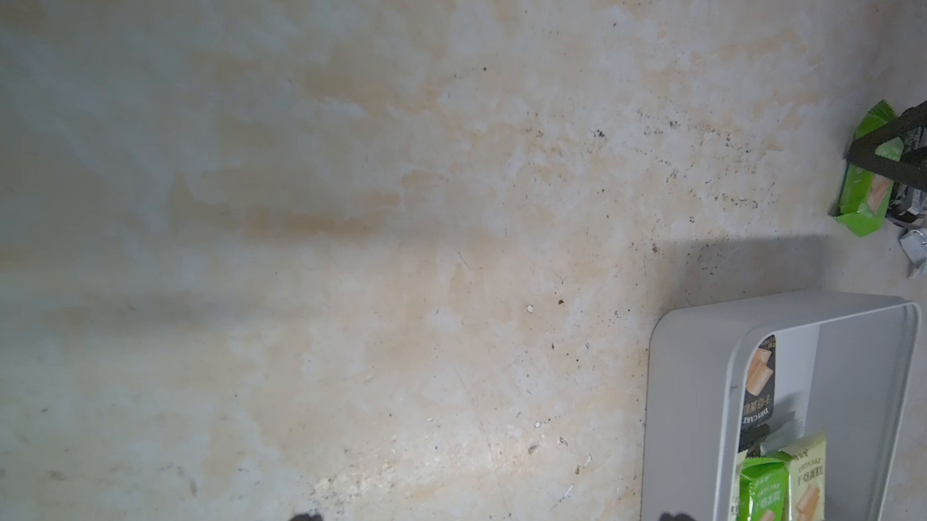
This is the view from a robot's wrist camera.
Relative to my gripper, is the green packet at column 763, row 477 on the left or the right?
right
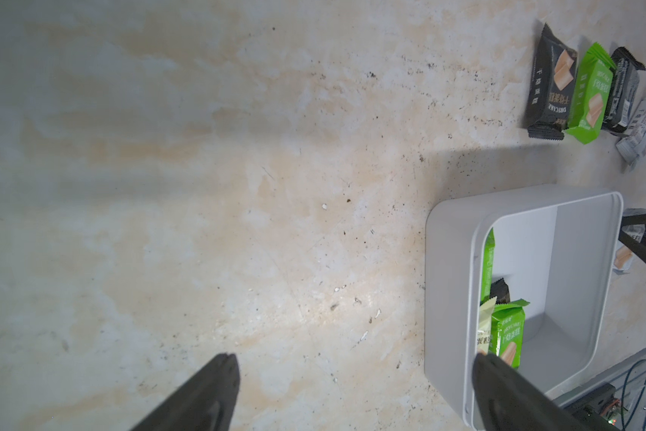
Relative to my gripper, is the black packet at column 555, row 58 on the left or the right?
right
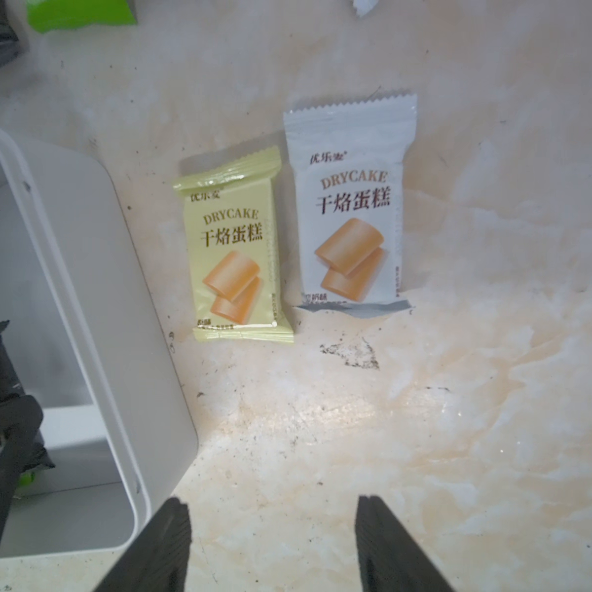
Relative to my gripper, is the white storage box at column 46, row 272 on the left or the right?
left
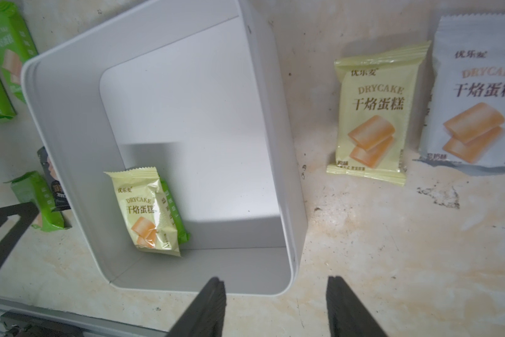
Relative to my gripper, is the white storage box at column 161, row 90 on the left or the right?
left
